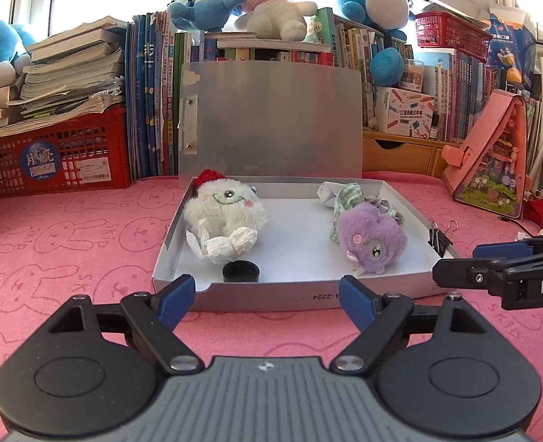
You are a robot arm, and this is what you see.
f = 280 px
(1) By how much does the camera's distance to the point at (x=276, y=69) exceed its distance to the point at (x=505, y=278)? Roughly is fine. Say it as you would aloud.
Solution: Thirty-three centimetres.
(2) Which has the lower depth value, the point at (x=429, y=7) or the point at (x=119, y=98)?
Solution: The point at (x=119, y=98).
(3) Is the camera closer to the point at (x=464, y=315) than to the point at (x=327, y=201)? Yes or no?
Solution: Yes.
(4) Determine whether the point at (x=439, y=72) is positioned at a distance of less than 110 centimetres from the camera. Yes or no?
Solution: Yes.
